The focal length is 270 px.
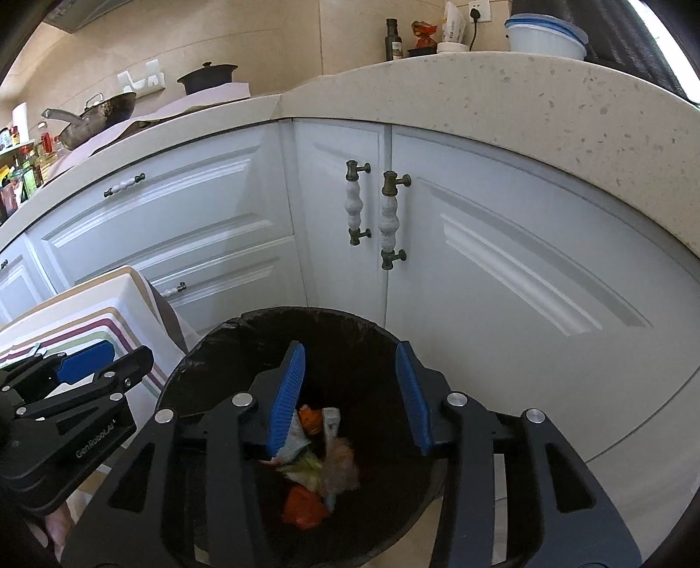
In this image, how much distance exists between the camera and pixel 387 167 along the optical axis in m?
0.28

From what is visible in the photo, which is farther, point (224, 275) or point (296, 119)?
point (224, 275)

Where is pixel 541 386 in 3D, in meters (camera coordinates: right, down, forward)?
(0.158, 0.087, 0.170)

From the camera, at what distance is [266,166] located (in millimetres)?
582

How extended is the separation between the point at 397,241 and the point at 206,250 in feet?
1.74

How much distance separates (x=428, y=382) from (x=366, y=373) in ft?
0.72

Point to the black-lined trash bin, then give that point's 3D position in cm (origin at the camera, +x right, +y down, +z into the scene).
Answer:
[280, 323], at (-8.1, 4.8, 30.0)

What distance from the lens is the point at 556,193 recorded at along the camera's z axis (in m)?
0.12

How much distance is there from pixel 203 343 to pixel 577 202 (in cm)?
34.8

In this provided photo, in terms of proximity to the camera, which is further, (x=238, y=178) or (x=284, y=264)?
(x=284, y=264)

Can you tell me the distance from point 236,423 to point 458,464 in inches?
2.38

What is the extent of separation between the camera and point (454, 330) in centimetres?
27.0

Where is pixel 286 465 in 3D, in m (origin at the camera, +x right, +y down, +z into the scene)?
(-0.084, 0.241, 0.287)

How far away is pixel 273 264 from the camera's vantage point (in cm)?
74.7

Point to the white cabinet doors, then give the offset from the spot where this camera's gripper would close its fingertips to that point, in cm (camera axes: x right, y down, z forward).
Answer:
(503, 262), offset (11.9, -5.1, 5.8)

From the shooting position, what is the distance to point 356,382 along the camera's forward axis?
12.24 inches

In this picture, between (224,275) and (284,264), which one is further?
(284,264)

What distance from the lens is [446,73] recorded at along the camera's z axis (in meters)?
0.13

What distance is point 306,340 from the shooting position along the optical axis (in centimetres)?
31.0
